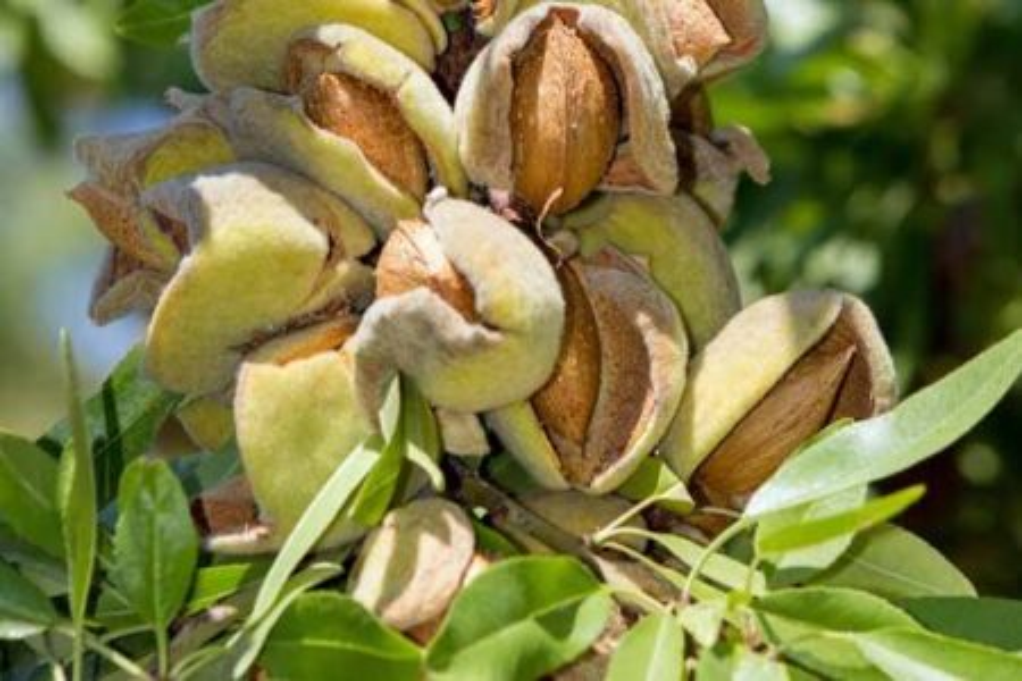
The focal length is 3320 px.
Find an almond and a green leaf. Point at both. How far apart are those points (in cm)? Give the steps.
Almond: pixel (562, 116), depth ≈ 54.0 cm
Green leaf: pixel (78, 502), depth ≈ 51.2 cm
Gap across the image ≈ 9.7 cm
Depth gap = 54.0 − 51.2 = 2.8 cm
Distance = √(gap across the image² + depth gap²) = √(9.7² + 2.8²) = 10.1 cm
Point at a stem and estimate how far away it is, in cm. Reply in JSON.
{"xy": [516, 514], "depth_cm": 53.6}
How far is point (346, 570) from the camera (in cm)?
53.4
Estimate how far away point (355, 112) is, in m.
0.544
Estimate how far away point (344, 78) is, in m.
0.546
